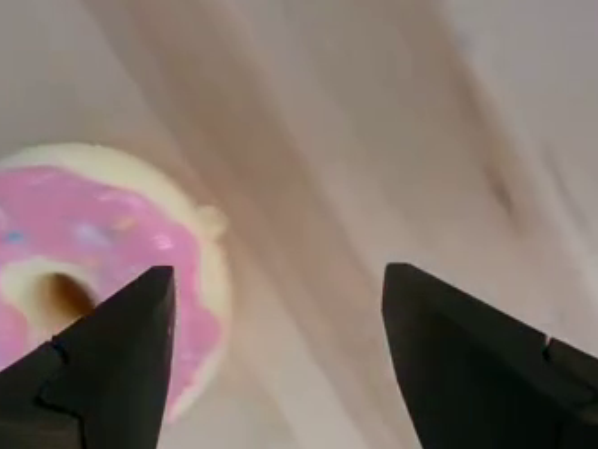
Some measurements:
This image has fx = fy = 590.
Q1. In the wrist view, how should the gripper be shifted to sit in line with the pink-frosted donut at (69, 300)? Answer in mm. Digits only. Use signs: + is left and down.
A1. (48, 11)

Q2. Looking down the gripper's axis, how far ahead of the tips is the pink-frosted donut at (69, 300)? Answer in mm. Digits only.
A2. 17

